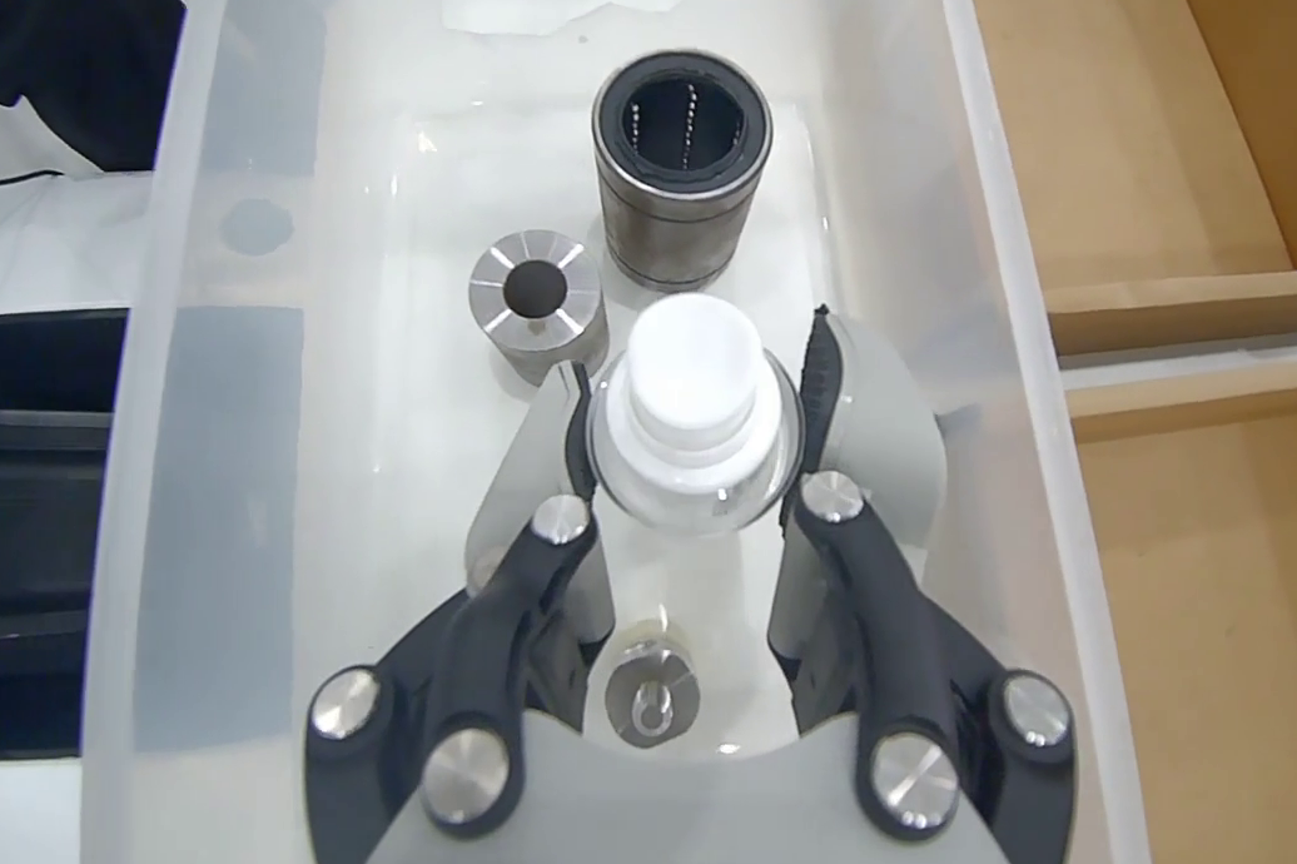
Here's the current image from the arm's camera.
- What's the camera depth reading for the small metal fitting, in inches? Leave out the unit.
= 5.9
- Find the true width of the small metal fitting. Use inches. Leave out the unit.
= 0.9
